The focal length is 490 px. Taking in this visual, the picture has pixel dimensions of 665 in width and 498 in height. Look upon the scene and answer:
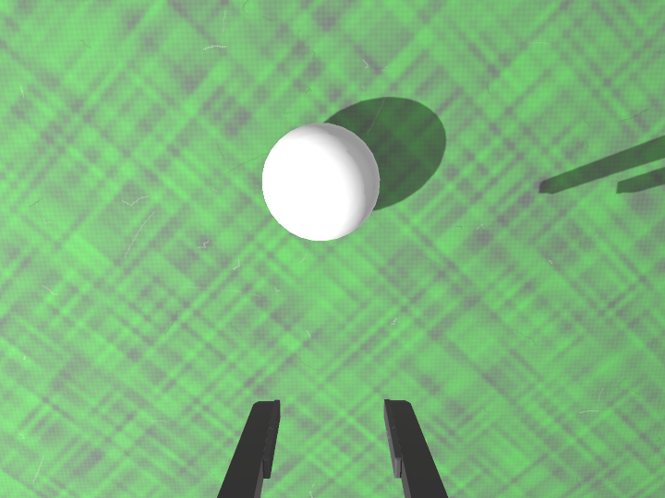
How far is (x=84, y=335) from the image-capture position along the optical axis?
21.7 centimetres

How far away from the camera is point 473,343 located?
219 millimetres

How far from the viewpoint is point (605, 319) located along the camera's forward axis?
0.217 metres

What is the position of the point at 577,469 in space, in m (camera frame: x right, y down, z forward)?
(0.118, 0.107, 0.237)

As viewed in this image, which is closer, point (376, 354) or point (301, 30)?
point (301, 30)

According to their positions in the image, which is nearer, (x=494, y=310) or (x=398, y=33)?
(x=398, y=33)

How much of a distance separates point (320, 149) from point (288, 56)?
0.051 m

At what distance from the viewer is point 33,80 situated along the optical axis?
18.9cm

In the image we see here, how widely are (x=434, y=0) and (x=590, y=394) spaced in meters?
0.184

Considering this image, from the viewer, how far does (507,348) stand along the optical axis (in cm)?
22.0

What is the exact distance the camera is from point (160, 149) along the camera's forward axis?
196mm

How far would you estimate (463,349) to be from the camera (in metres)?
0.220

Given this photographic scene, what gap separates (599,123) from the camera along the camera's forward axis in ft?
0.638

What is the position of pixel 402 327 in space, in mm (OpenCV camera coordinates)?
(31, 35, 217)

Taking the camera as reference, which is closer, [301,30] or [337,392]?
[301,30]

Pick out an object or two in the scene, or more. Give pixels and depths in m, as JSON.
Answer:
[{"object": "ball", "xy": [320, 182], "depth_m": 0.158}]

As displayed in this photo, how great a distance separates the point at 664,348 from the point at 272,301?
0.578ft

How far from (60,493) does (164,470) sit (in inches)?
2.10
